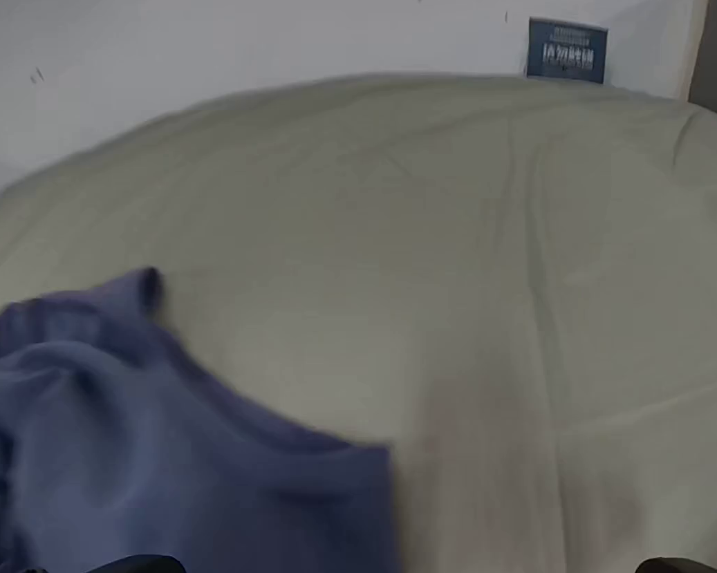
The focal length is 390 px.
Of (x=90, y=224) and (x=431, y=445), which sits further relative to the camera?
(x=90, y=224)

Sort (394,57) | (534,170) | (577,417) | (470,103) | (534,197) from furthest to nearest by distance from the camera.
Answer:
(394,57), (470,103), (534,170), (534,197), (577,417)

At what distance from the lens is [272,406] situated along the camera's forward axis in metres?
0.181

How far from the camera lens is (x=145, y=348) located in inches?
8.29

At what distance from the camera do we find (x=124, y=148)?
0.645 meters

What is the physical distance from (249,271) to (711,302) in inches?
12.10

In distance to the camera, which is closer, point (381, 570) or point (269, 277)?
point (381, 570)

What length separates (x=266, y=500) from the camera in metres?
0.141

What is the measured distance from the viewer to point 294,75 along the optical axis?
81.2 centimetres

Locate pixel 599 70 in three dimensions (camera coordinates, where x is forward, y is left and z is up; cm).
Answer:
(69.9, -50.1, 51.8)

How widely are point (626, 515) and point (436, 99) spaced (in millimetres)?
532

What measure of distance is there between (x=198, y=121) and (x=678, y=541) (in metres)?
0.790

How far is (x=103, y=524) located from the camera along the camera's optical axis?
138mm

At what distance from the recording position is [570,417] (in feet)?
0.499

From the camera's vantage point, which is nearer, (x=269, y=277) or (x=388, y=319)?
(x=388, y=319)

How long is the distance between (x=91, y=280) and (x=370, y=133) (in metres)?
0.316

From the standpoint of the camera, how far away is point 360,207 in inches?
11.91

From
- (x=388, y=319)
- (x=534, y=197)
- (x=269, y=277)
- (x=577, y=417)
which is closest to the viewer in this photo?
(x=577, y=417)

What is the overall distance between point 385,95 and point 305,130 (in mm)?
163

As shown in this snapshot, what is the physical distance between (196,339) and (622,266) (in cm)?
27.1

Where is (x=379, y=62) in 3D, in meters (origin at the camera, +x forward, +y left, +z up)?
(0.782, -0.029, 0.491)

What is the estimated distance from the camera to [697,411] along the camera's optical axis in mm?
137

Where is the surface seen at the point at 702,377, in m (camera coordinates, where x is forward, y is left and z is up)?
(0.149, -0.182, -0.038)
